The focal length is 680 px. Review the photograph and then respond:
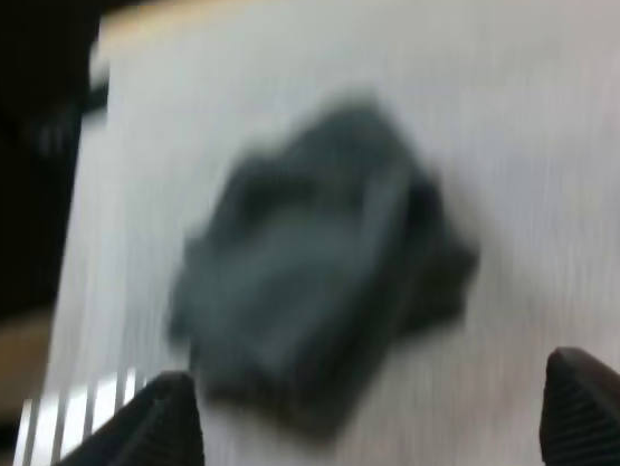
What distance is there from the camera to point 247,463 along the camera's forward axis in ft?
1.18

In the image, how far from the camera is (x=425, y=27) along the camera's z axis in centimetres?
52.6

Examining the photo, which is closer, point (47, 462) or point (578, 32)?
point (47, 462)

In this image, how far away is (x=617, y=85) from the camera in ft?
1.43

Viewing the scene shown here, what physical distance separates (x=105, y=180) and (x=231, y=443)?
0.830 ft

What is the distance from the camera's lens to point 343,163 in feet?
1.33

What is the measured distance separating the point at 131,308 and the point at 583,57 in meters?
0.34

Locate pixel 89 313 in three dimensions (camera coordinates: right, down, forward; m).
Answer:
(-0.145, 0.053, 0.456)

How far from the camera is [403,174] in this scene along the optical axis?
1.191 feet

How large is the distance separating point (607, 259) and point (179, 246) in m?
0.27

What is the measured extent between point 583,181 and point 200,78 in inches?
12.66

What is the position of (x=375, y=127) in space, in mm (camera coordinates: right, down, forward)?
(40, -64, 413)

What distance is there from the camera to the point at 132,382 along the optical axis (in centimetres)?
41.1

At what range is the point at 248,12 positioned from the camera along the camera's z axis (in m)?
0.61

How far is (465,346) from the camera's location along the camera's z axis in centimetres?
36.1

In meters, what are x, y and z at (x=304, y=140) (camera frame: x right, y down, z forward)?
(-0.003, -0.057, 0.417)

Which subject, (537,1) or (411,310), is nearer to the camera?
(411,310)

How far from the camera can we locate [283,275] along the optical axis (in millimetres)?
357

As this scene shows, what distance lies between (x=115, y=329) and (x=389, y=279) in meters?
0.19

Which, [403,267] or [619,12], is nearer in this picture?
[403,267]

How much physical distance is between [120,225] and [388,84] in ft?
0.72
